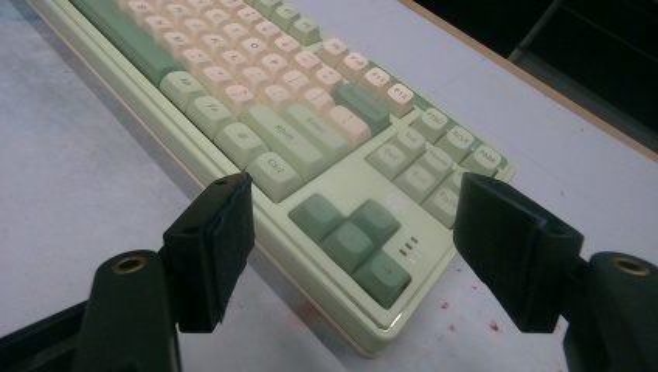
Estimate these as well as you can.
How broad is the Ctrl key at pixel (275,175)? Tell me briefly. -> roughly 2.2cm
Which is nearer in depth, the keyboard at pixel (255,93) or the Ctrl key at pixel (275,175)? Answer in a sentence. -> It looks like the Ctrl key is nearer.
